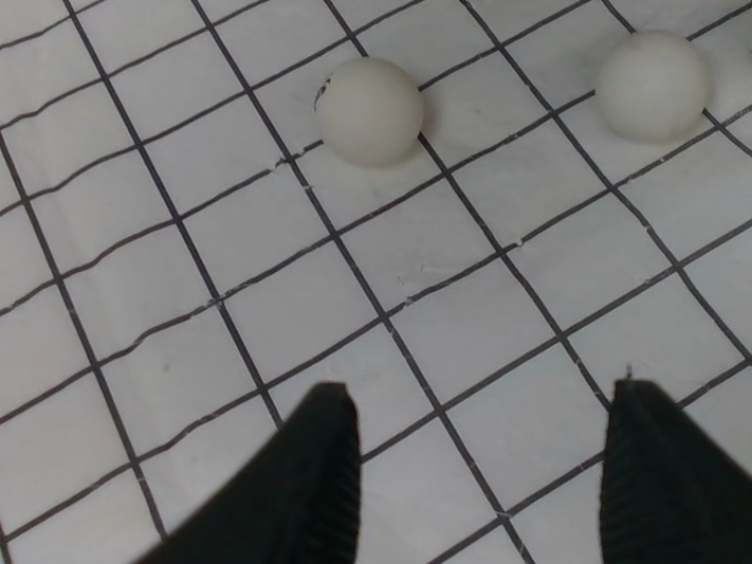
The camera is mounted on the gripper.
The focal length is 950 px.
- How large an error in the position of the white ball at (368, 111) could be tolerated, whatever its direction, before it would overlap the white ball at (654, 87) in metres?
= 0.06
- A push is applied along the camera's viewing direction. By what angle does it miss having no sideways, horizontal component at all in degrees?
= 26
